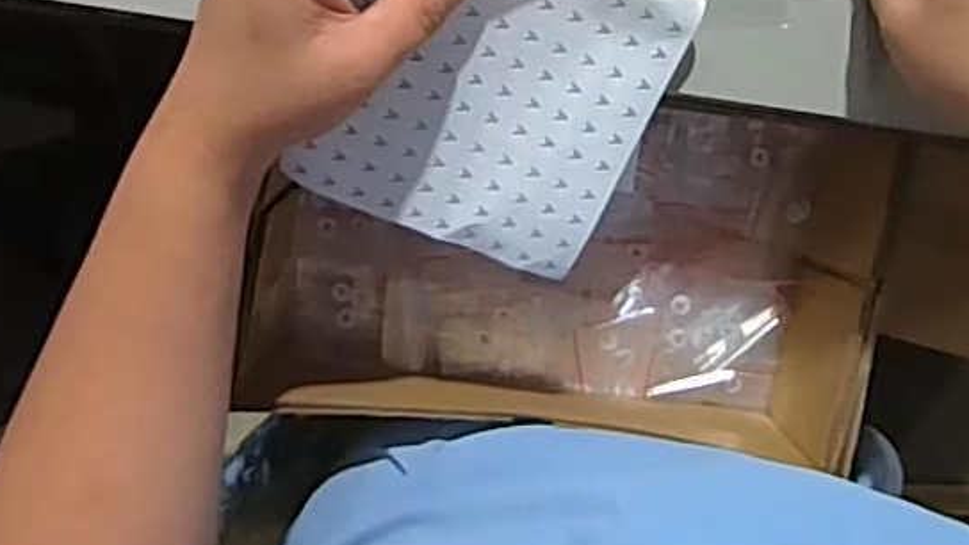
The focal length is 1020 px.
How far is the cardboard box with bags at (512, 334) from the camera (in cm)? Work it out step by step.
Edges: (253, 237), (877, 305)
Real size ≈ 30.6 cm
Size in pixels = √((877 - 253)² + (305 - 237)²) = 628 px
Depth = focal length · real size / size in pixels = 1020 · 30.6 / 628 = 49.7 cm
